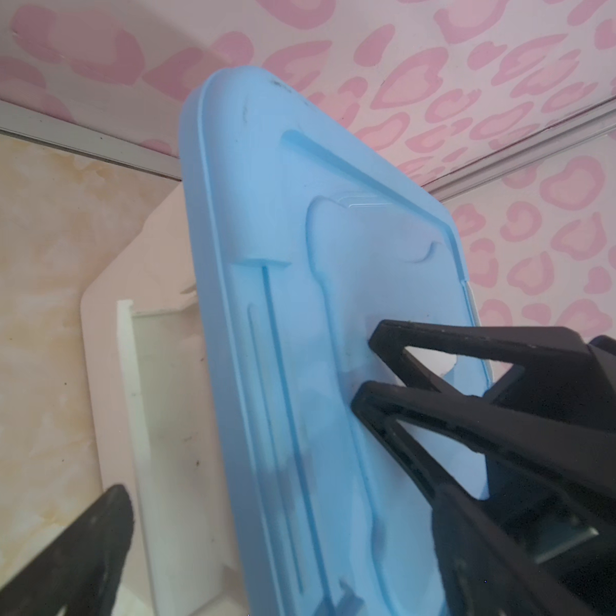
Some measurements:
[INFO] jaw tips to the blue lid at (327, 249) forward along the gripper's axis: 3.0 in
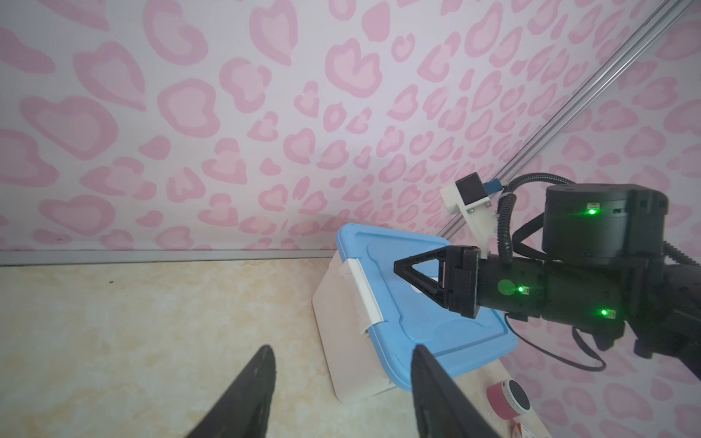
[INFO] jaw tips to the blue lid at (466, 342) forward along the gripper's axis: 7.6 in
